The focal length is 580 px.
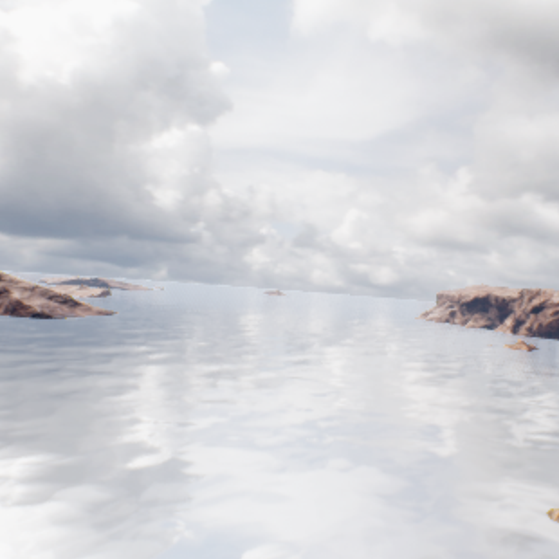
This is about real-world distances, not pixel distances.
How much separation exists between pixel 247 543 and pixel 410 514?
1031cm

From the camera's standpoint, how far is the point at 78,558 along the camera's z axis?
2872cm

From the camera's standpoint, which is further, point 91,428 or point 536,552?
point 91,428

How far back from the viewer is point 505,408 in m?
66.3

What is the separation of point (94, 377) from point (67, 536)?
1652 inches

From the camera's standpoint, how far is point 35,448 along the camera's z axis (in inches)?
1753

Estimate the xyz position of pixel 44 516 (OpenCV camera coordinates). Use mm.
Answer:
(-12114, 12517, 33165)

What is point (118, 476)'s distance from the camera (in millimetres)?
39361

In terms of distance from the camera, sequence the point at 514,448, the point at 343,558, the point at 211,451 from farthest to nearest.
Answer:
the point at 514,448, the point at 211,451, the point at 343,558

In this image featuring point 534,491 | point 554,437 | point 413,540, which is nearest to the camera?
point 413,540

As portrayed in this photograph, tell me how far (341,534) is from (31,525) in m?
16.0

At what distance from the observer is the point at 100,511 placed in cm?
3405

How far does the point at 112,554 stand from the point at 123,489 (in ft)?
27.2

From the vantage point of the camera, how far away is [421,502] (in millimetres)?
36809

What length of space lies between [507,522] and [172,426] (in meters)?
28.9

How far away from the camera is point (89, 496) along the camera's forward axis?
36.0 meters

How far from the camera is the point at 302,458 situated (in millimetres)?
44442

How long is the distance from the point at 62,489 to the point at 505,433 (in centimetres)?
3911

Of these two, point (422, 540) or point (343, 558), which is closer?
point (343, 558)

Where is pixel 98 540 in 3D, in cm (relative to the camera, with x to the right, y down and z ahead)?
(-860, 1279, 3057)

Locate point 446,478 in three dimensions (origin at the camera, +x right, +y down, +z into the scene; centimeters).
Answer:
(1227, 1435, 4132)

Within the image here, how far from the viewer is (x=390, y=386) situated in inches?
2997
